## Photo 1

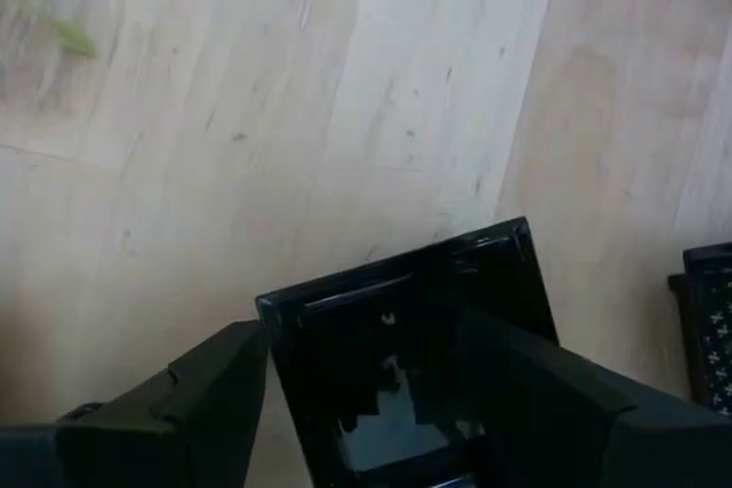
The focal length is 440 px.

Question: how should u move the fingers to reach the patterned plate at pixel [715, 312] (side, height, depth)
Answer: Shift 0.083 m right, 0.007 m up and 0.006 m back.

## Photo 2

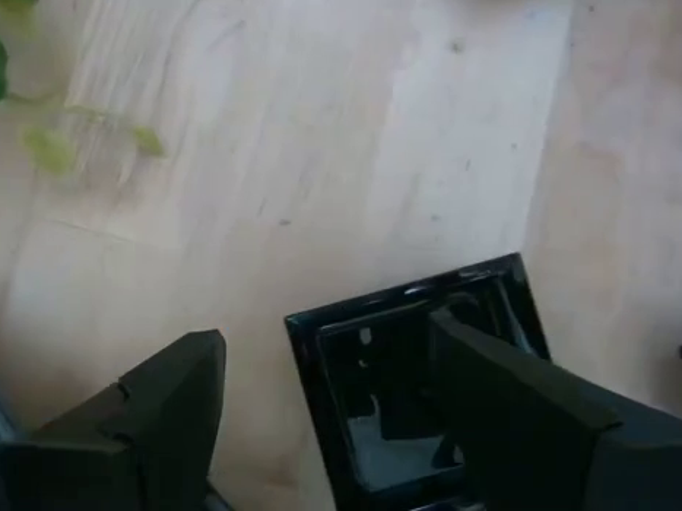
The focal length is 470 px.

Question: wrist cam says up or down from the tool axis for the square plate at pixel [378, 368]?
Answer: Down in the wrist-cam view.

